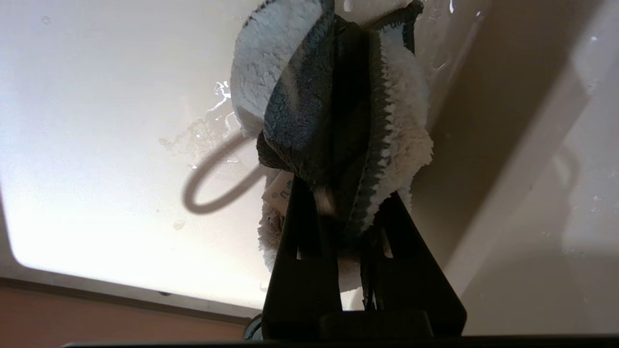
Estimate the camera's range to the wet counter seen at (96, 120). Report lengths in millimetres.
The wet counter seen at (96, 120) is at a depth of 159 millimetres.
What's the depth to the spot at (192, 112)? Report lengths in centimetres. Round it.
In camera coordinates, the spot at (192, 112) has a depth of 16 centimetres.
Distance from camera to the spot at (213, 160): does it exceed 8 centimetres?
yes
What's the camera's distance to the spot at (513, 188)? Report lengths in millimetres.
Seen from the camera, the spot at (513, 188) lies at a depth of 116 millimetres.
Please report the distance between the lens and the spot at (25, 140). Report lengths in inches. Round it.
The distance between the lens and the spot at (25, 140) is 6 inches.
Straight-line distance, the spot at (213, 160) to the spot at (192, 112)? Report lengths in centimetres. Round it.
The distance of the spot at (213, 160) from the spot at (192, 112) is about 3 centimetres.
